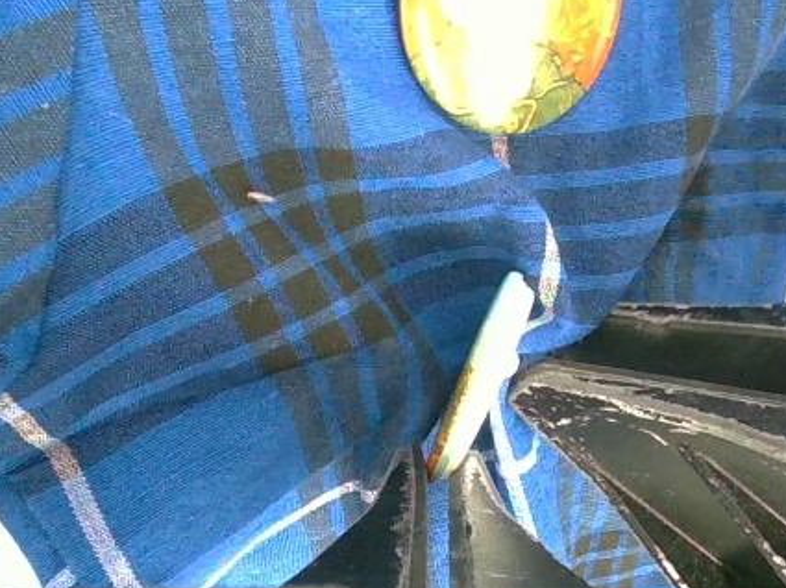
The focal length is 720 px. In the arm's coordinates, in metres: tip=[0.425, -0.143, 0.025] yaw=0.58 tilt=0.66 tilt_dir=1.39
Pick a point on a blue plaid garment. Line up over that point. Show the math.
Blue plaid garment: pixel (180, 254)
Spot straight below the gripper: (414, 440)
Error right in the picture ~ -0.043 m
Error up in the picture ~ 0.047 m
Picture right, in the arm's axes = (cos(yaw), sin(yaw)) = (cos(0.58), sin(0.58)) = (0.836, 0.548)
Picture up, in the arm's axes = (-sin(yaw), cos(yaw)) = (-0.548, 0.836)
Move = error right * picture right + error up * picture up = -0.043 * (0.836, 0.548) + 0.047 * (-0.548, 0.836) = (-0.062, 0.016) m
Target = tip + move = (0.425, -0.143) + (-0.062, 0.016) = (0.363, -0.127) m
Distance to move = sqrt((-0.062)**2 + 0.016**2) = 0.064 m
Lined up to begin with (within 0.02 m)? 0.064 >= 0.02, so no
